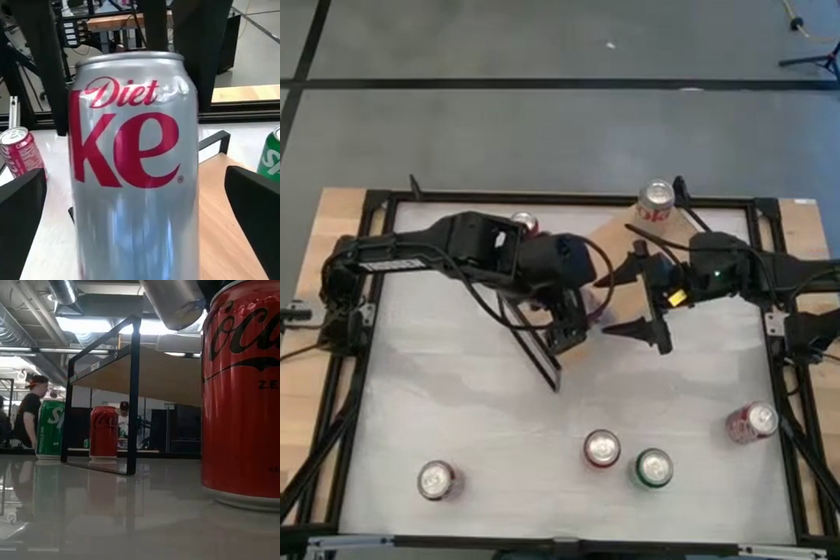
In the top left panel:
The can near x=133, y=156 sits 1.4 cm from the gripper's fingertips.
